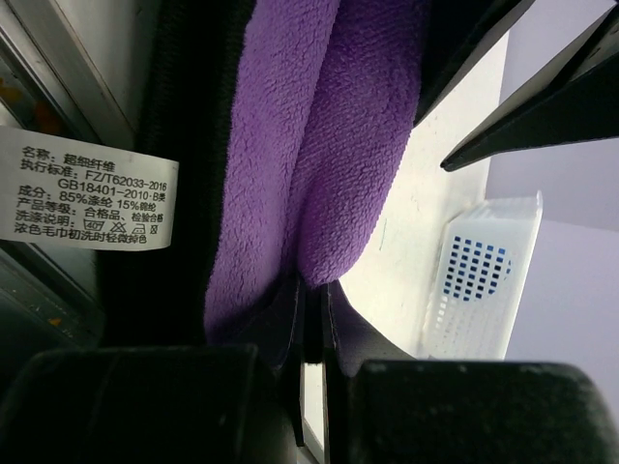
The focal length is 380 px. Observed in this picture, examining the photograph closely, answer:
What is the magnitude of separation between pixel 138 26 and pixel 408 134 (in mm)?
83

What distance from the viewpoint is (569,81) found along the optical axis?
0.092 meters

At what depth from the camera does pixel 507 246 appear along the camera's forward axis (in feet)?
1.445

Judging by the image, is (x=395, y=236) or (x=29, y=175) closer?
(x=29, y=175)

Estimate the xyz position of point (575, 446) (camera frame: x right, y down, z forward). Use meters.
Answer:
(0.020, 0.016, 0.029)

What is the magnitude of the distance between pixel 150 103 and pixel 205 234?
0.115 feet

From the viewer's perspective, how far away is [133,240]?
0.081 meters

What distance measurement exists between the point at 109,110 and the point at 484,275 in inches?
18.01

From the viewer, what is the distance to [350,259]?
134mm

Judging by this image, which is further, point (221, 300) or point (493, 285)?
point (493, 285)

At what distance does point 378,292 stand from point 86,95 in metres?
0.261

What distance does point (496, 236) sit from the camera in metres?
0.449

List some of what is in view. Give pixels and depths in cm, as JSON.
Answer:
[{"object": "purple towel", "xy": [328, 145], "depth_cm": 12.4}]

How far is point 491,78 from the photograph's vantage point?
1.891 feet

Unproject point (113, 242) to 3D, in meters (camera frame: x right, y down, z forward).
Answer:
(-0.042, 0.001, 0.078)

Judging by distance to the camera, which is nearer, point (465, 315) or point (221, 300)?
point (221, 300)

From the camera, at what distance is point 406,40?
0.112 m

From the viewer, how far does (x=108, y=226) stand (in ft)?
0.250
